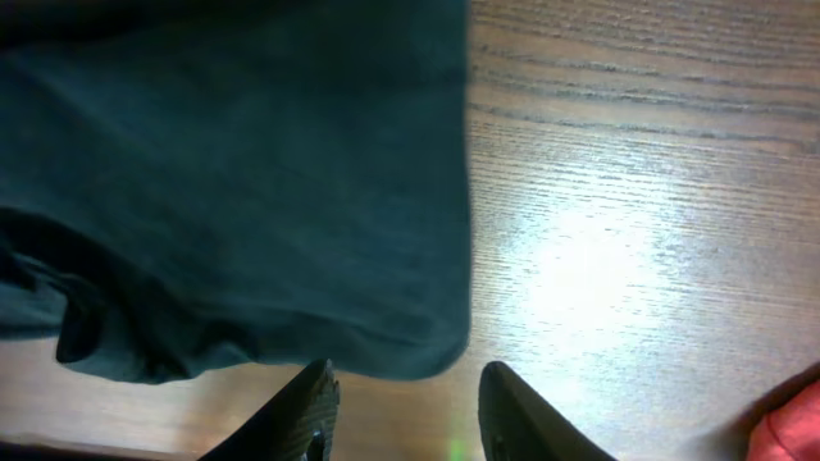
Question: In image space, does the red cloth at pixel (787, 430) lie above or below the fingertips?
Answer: below

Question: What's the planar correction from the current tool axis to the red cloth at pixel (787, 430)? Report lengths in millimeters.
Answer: right 211 mm, down 126 mm

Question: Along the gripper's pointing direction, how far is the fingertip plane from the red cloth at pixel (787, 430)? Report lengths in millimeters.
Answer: 92 mm

